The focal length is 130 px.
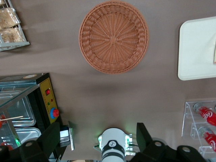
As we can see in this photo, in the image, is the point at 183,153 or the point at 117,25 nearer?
the point at 183,153

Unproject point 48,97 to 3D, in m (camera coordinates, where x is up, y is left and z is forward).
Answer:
(-0.071, 0.303, 0.653)

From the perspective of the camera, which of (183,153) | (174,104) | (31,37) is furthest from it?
(174,104)

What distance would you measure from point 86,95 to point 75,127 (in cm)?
23.7

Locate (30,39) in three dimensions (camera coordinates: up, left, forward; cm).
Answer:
(21.1, 37.9, 62.6)

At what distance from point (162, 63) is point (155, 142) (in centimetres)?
58.2

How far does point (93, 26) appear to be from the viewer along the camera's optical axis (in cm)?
57.4

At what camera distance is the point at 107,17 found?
0.560 m

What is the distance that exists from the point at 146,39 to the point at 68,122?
2.047 ft

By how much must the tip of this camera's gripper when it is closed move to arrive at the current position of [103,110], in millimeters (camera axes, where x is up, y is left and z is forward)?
(-105, 21, 577)

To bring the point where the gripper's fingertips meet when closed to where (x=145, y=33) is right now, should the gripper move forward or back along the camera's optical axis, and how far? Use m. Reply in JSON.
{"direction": "forward", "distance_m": 0.368}

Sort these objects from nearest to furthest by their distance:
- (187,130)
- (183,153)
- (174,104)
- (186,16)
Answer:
(183,153) → (186,16) → (174,104) → (187,130)

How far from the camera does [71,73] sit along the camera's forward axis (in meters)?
0.675

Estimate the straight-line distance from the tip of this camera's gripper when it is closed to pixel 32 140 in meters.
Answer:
0.075

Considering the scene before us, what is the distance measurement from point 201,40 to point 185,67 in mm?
132

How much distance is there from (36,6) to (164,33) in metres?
0.580

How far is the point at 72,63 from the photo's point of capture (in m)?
0.655

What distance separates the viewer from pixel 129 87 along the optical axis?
68.1 centimetres

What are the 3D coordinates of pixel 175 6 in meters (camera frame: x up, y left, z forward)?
(0.316, -0.276, 0.540)

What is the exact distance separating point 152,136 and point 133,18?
659mm

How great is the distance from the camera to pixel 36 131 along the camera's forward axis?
67.8 cm

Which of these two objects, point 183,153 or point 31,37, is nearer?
point 183,153

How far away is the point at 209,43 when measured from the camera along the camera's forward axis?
1.897 feet

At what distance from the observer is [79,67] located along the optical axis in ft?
2.164

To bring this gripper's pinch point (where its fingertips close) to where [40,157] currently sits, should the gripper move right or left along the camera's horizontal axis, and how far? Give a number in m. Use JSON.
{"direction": "left", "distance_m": 0.032}

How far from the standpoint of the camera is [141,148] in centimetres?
12.3

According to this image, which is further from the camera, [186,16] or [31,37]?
[31,37]
